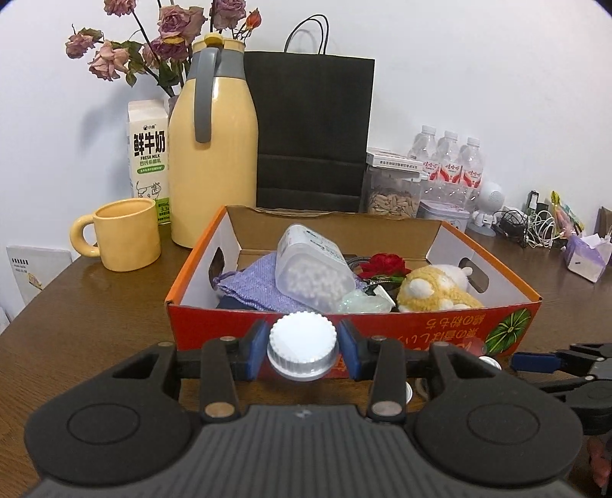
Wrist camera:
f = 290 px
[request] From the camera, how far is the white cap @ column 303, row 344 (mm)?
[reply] Approximately 134 millimeters
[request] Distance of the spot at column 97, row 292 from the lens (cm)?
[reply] Approximately 28.0 centimeters
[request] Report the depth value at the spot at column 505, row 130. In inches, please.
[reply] Approximately 22.4 inches
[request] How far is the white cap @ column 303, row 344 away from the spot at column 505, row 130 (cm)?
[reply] Approximately 78.8 centimeters
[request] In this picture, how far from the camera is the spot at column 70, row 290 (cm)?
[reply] Approximately 27.4 centimeters
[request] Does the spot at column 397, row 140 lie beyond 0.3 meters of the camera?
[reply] Yes
